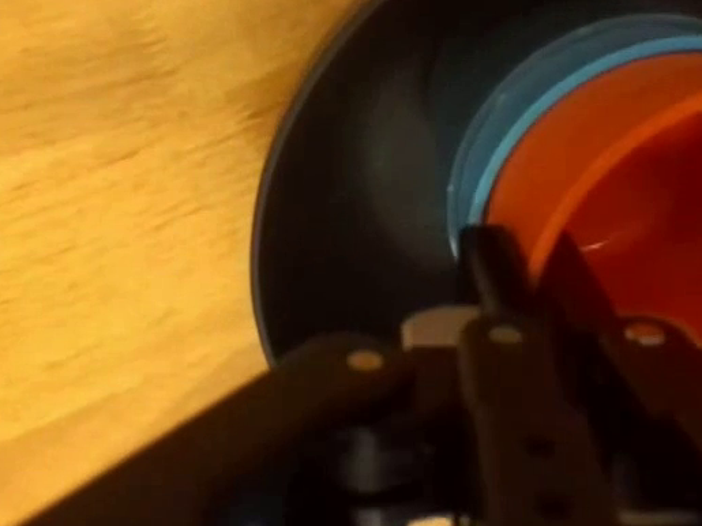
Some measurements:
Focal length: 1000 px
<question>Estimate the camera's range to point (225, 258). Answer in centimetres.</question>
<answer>29.9 centimetres</answer>
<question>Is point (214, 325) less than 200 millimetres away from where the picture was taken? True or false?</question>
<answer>false</answer>
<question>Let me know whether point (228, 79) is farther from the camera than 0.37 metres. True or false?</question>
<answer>false</answer>
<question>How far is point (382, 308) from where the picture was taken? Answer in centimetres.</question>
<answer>28.9 centimetres</answer>
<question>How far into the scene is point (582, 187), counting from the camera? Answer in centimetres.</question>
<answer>15.6 centimetres</answer>
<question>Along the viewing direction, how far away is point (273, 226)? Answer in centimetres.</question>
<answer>23.1 centimetres</answer>
